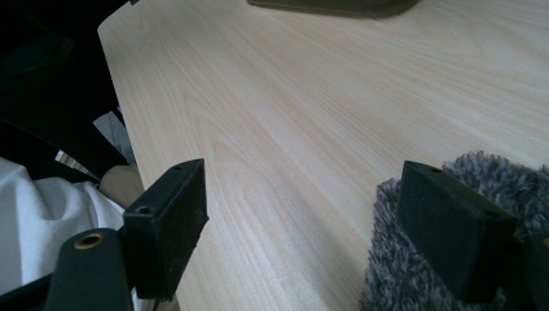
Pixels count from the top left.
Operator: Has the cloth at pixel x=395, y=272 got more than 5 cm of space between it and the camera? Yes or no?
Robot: Yes
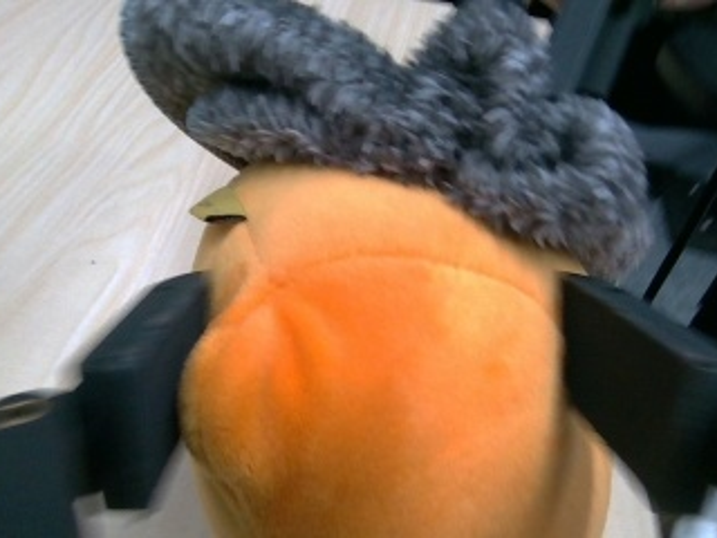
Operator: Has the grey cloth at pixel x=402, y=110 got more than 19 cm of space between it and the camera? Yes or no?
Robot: No
